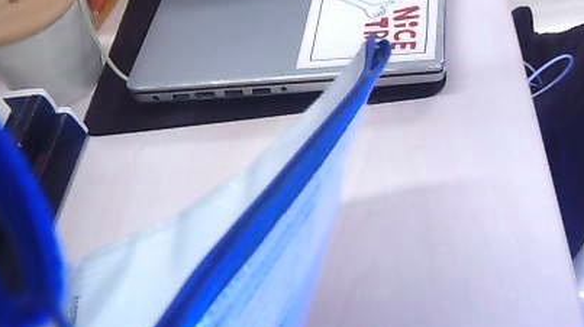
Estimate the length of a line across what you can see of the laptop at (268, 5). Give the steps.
Physical size ≈ 22.6 cm
Edges: (160, 5), (445, 5)
Size in pixels = 445 - 160 = 285 px
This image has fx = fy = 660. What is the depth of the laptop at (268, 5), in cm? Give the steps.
Distance from the camera = focal length × physical size / size in pixels = 660 × 22.6 / 285 = 52.3 cm
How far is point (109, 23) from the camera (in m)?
0.607
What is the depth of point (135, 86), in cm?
49.1
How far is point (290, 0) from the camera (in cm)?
50.5
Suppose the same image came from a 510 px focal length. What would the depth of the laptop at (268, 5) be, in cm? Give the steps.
Distance from the camera = focal length × physical size / size in pixels = 510 × 22.6 / 285 = 40.4 cm
